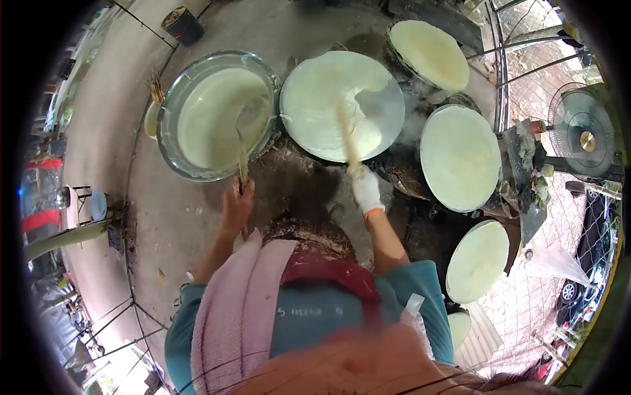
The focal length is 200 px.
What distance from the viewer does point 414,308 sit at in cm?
22.8

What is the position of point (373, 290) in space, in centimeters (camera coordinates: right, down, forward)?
(7.0, 13.0, 30.7)

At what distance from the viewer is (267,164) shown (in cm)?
127.2

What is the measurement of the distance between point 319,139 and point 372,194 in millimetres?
220

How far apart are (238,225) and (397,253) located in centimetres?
35.6

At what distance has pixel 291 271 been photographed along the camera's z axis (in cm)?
28.8

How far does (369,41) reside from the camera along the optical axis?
117.7cm

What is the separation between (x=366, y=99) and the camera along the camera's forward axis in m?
0.544

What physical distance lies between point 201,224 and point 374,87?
145.5 centimetres

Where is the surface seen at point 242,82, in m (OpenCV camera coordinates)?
(-0.360, -0.520, 0.643)

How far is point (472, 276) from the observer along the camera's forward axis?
2.198 feet

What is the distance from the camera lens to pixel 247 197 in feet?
1.268

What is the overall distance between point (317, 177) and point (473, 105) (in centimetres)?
117.8

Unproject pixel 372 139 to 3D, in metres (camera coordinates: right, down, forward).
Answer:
(0.119, -0.203, 0.553)

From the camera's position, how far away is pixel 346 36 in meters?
1.160

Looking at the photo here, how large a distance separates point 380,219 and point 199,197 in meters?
1.365

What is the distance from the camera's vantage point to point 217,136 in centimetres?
70.7

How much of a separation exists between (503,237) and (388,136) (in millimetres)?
661
